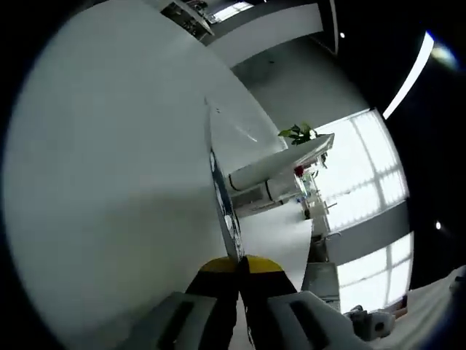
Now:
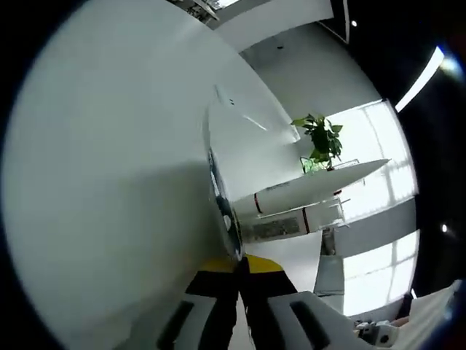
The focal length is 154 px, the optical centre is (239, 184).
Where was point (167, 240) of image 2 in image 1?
[165, 195]
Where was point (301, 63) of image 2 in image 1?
[290, 77]
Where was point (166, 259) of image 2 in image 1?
[162, 208]
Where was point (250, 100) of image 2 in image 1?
[236, 111]
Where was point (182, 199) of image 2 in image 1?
[178, 171]
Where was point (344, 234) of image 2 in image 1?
[336, 242]
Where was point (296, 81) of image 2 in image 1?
[286, 95]
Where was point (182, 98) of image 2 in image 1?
[180, 104]
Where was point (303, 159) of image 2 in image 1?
hidden
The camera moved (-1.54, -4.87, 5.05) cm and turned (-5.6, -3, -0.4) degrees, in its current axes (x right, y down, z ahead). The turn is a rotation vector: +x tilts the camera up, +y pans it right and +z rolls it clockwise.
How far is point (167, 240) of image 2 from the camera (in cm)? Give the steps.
Same point in image 1: (165, 195)
Lens distortion: too large to triangulate
Depth by eye ≈ 10.7 cm
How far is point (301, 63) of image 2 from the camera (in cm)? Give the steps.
Same point in image 1: (290, 77)
Lens distortion: too large to triangulate
Depth by eye ≈ 196.4 cm
